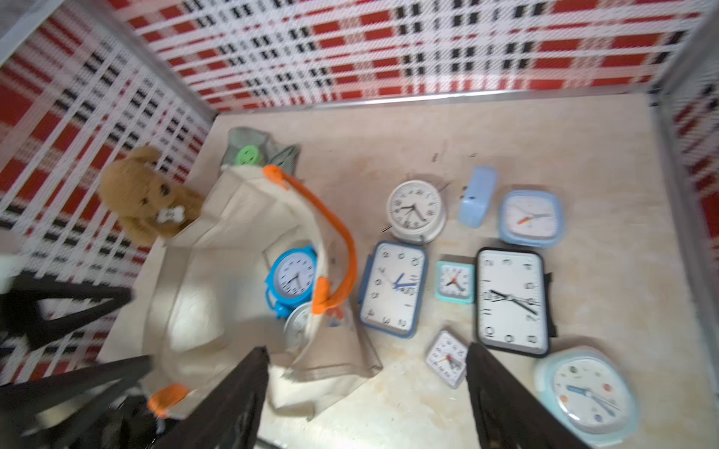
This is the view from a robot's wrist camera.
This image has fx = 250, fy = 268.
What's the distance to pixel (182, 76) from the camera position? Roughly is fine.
Pixel (182, 76) appears at a camera distance of 0.76 m.
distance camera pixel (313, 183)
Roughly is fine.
The distance from the camera to pixel (313, 183) is 0.61 m.
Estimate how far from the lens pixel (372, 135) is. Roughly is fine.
The z-distance from the camera to pixel (372, 135) is 0.62 m.
